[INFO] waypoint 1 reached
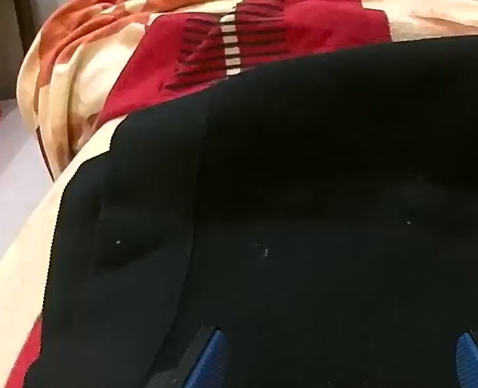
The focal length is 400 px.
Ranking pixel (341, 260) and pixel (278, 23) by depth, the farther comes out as pixel (278, 23).
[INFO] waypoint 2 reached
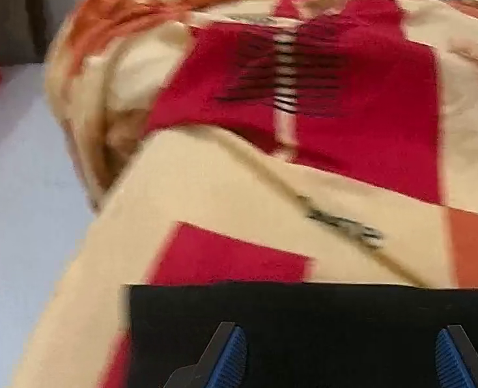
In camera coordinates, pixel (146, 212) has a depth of 26.0 centimeters.
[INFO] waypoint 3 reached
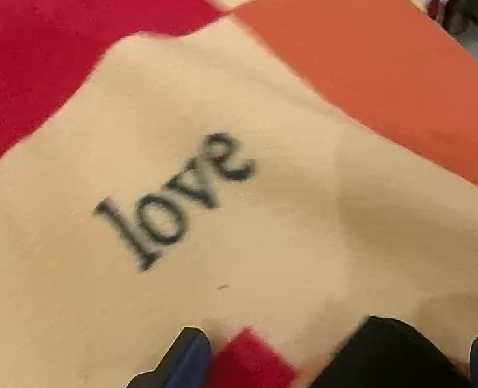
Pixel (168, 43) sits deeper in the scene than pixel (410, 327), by 2.9 centimeters.
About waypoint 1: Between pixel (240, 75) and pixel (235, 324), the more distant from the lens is pixel (240, 75).
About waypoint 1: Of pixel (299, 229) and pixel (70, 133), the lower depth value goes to pixel (299, 229).
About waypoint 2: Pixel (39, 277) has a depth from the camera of 86.0 centimeters.
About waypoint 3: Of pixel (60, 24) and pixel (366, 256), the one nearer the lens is pixel (366, 256).
